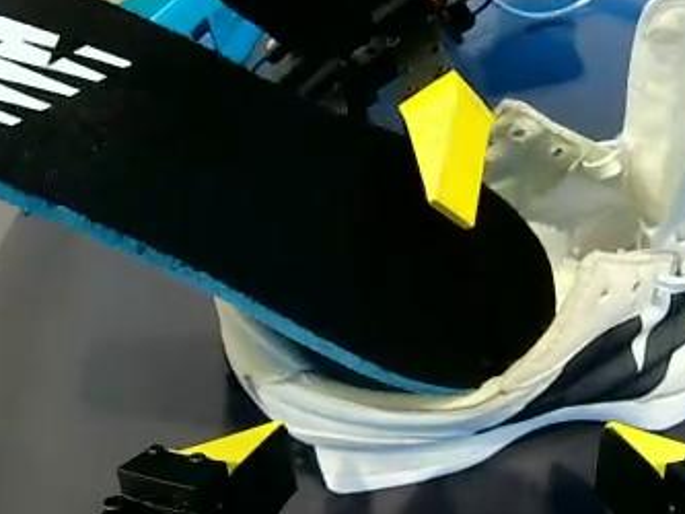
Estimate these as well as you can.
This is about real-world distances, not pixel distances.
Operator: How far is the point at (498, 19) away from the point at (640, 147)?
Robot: About 45.4 centimetres.
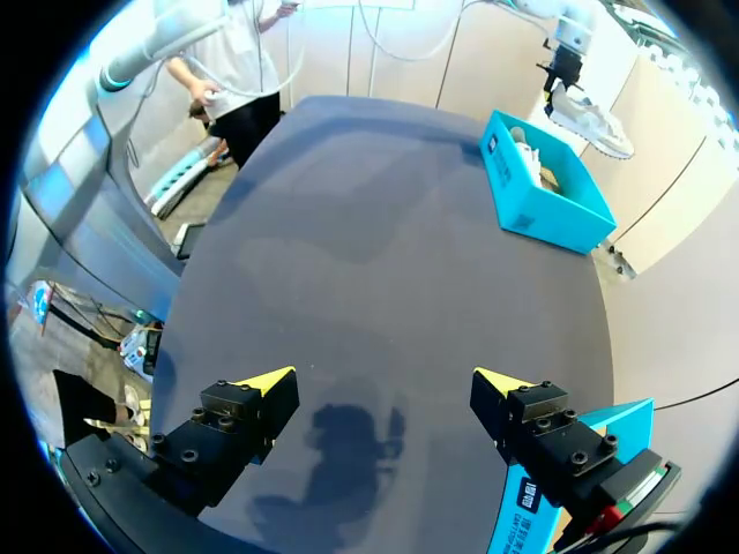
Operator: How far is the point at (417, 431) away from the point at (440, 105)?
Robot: About 210.7 centimetres.
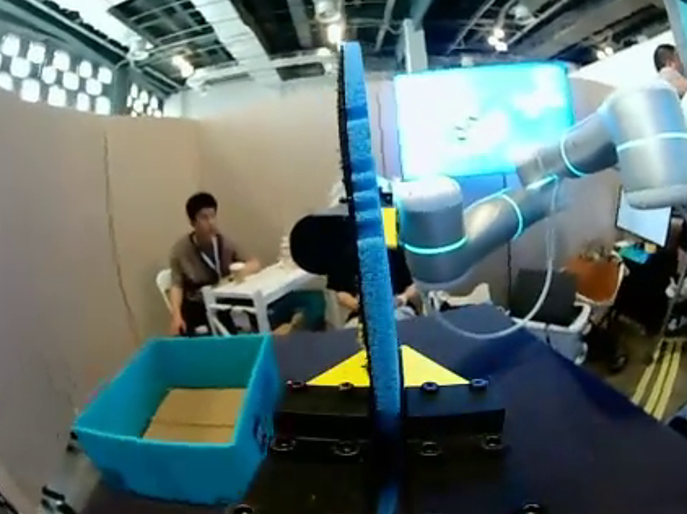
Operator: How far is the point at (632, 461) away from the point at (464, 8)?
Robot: About 681.4 centimetres.
